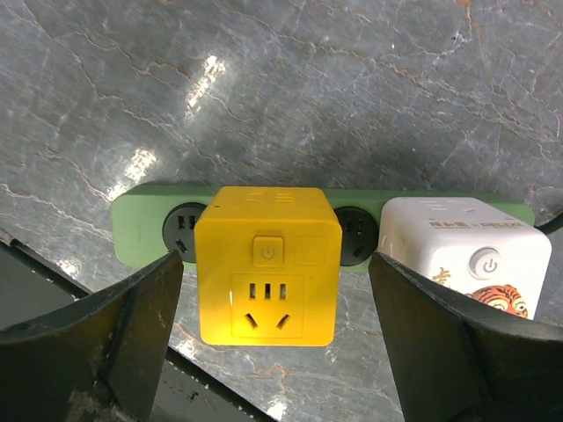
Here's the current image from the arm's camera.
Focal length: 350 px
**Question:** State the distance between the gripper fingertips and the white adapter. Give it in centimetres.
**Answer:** 7.6 cm

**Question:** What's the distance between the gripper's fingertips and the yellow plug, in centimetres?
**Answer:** 1.6 cm

